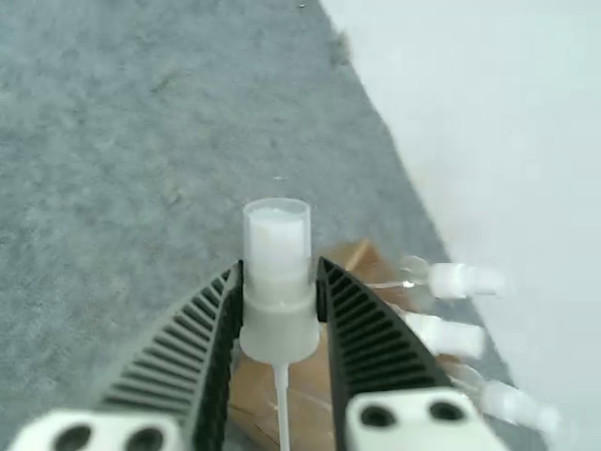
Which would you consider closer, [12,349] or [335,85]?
[12,349]

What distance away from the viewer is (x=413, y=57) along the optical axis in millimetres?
411

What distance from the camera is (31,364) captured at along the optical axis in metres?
0.224

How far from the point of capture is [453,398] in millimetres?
78

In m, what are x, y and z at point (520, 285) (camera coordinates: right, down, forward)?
(0.226, 0.058, 0.437)

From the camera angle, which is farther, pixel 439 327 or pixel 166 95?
pixel 166 95

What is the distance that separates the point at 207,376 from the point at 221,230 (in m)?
0.210

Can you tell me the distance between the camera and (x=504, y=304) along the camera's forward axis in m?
0.455

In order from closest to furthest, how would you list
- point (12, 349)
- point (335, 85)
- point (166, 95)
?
point (12, 349) → point (166, 95) → point (335, 85)

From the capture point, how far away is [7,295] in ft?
0.736

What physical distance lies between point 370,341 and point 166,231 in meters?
0.206

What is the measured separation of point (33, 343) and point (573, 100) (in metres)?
0.403

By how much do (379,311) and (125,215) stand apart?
20.4 cm

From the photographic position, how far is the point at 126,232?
10.27 inches

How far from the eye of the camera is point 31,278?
231 mm

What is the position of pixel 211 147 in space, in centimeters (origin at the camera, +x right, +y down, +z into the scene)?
(-6.3, -5.7, 30.2)

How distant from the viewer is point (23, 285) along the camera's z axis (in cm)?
22.9

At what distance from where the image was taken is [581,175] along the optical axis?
34.9 cm

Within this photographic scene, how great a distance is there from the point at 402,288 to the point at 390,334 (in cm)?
18.6

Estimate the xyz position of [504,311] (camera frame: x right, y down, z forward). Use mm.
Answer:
(219, 89, 457)

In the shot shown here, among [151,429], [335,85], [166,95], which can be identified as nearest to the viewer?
[151,429]

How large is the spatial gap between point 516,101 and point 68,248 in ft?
1.176

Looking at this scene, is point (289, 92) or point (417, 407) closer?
point (417, 407)
